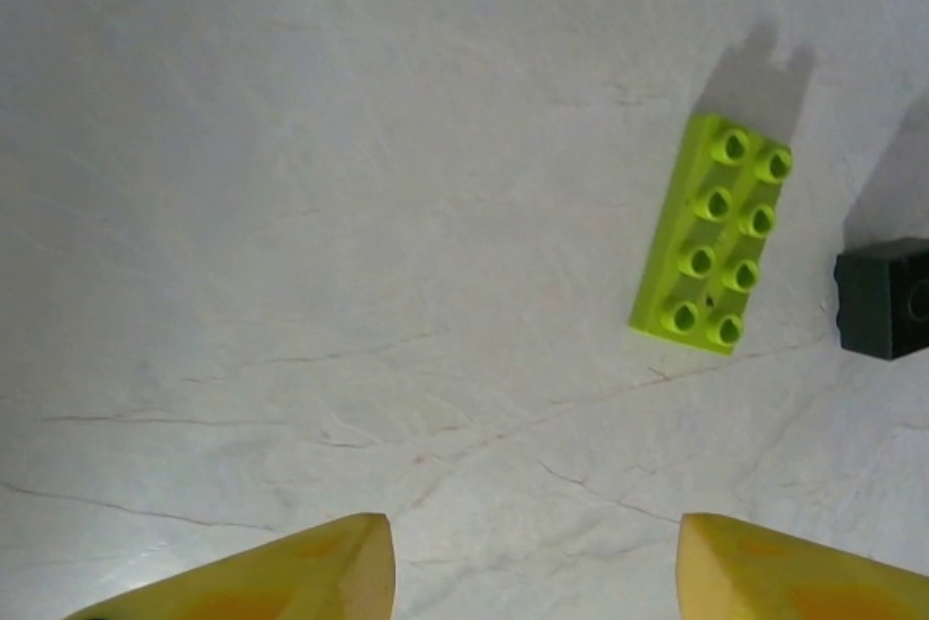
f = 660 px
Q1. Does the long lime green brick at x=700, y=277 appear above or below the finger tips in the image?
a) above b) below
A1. a)

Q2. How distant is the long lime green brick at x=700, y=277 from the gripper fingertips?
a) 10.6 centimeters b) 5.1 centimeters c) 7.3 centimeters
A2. a)

